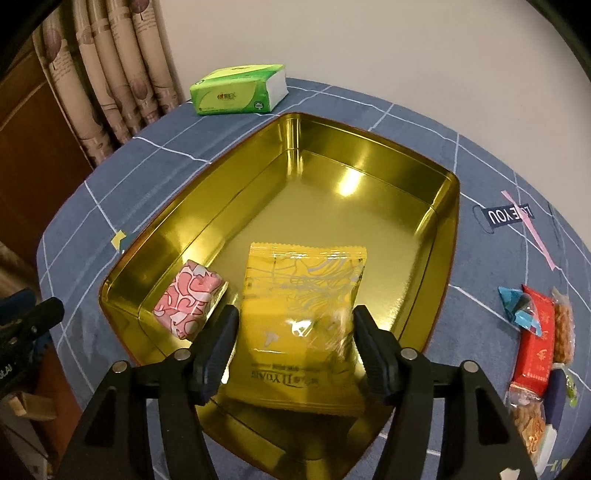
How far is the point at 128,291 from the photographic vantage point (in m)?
0.129

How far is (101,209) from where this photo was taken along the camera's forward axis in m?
0.212

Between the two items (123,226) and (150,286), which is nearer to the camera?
(150,286)

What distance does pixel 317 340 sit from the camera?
0.323 feet

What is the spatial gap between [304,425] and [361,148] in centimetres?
22.6

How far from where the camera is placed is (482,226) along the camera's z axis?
0.589ft

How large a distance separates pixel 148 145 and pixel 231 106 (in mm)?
145

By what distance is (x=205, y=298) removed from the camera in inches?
5.16

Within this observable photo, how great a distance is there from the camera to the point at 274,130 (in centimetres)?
19.4

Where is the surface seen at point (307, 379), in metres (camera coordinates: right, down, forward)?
(0.006, 0.059, 0.092)

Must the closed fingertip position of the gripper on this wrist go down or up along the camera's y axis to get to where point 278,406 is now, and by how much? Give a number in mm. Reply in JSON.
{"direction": "down", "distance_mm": 37}

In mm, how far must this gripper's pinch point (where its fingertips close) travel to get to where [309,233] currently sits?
73

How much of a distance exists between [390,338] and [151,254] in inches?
6.16

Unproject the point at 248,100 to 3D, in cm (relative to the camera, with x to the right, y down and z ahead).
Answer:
(-6.6, -21.8, 27.2)

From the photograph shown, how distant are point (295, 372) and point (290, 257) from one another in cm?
6.5

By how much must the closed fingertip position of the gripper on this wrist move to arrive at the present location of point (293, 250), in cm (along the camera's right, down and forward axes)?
(-0.2, -3.7, 0.6)

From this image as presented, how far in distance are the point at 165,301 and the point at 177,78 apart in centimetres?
84.4

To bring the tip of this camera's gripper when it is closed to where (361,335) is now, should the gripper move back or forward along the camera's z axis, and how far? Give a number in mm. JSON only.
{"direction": "back", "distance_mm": 37}

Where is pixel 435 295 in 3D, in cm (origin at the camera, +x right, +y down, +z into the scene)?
(8.0, 2.5, 10.9)

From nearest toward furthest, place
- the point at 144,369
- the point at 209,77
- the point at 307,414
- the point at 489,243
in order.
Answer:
the point at 144,369
the point at 307,414
the point at 489,243
the point at 209,77

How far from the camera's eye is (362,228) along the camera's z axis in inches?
7.12

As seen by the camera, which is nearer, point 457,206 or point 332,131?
point 457,206

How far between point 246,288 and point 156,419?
12.6cm

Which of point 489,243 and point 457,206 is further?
point 489,243

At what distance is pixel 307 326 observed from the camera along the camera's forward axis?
0.335 ft

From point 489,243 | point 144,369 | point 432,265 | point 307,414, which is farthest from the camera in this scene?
point 489,243

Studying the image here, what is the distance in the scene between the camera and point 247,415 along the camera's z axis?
112 millimetres
